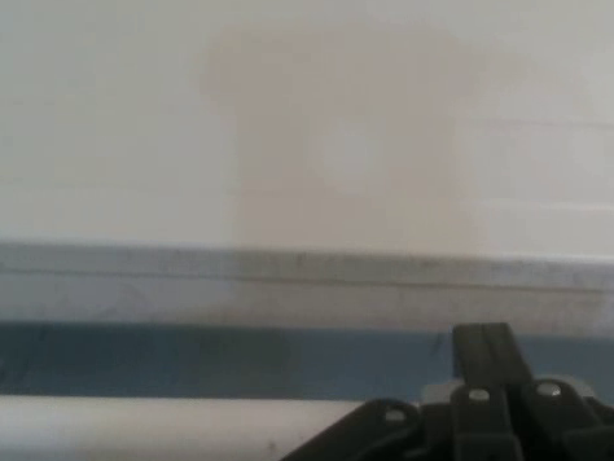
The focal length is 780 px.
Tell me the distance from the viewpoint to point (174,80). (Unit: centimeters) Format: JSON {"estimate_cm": 26.0}
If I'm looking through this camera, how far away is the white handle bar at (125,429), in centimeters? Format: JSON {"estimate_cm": 20.7}
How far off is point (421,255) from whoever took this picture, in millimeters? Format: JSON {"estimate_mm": 228}
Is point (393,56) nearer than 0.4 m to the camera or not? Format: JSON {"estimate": true}
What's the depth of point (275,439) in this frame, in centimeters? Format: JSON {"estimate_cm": 20.8}
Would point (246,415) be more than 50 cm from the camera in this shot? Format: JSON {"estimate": false}
